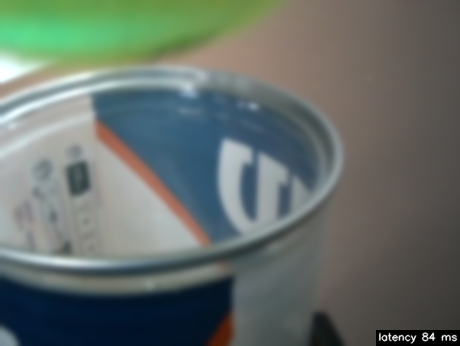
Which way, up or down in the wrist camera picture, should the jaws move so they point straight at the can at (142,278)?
Seen from the hand camera, aiming at the can at (142,278) calls for a shift up.
